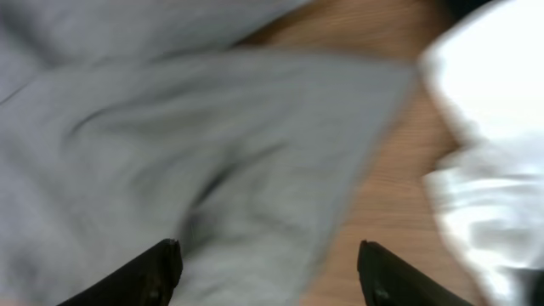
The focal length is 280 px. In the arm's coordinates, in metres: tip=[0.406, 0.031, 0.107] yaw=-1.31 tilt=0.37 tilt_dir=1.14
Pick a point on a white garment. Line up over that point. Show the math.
White garment: at (482, 63)
Where the gripper would land: (314, 170)
Error right in the image ≈ 0.084 m
Error up in the image ≈ 0.070 m
Image right, in the arm's axes = (cos(yaw), sin(yaw)) = (cos(-1.31), sin(-1.31)) = (0.258, -0.966)
Image up, in the arm's axes = (-sin(yaw), cos(yaw)) = (0.966, 0.258)
Move = error right * image right + error up * image up = 0.084 * (0.258, -0.966) + 0.070 * (0.966, 0.258) = (0.089, -0.063) m
New position = tip + move = (0.406, 0.031) + (0.089, -0.063) = (0.495, -0.032) m
Distance to move = sqrt(0.089^2 + (-0.063)^2) = 0.109 m
Lined up before moving (within 0.02 m)? 0.109 >= 0.02, so no
